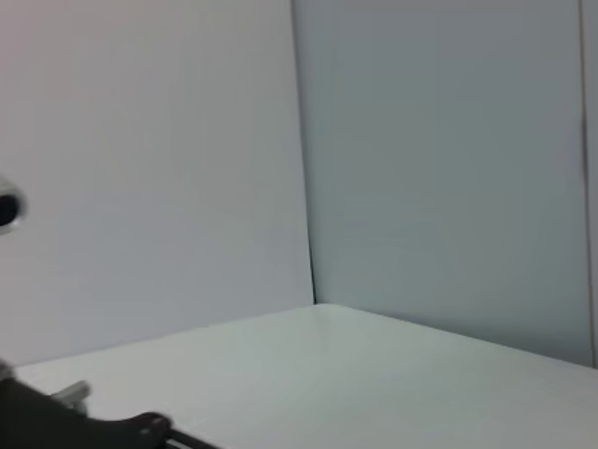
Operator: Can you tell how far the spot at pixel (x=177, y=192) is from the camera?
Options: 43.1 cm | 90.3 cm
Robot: 90.3 cm
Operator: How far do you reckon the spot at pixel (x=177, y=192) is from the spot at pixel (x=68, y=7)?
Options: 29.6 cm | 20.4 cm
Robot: 20.4 cm
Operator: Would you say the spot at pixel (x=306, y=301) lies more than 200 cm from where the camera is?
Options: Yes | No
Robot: No
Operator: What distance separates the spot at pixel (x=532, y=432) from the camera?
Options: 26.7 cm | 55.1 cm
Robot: 55.1 cm
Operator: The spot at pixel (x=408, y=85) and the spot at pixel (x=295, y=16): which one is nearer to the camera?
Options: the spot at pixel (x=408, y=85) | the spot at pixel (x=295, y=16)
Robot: the spot at pixel (x=408, y=85)
